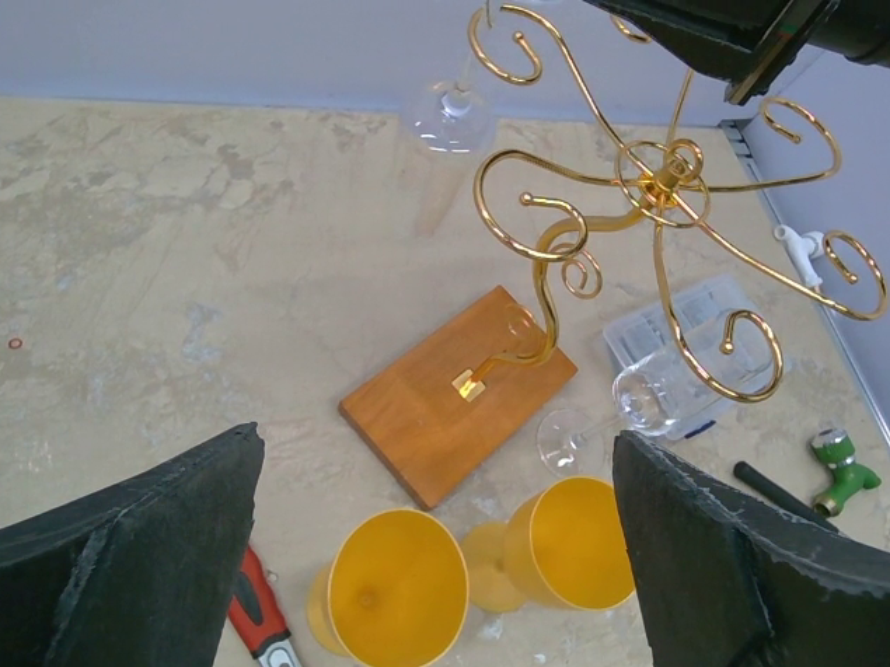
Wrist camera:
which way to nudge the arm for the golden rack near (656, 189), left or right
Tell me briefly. My answer: right.
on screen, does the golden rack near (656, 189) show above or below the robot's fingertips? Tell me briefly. The golden rack near (656, 189) appears above the robot's fingertips in the picture.
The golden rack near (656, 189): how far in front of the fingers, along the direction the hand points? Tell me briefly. Still 18.5 centimetres.
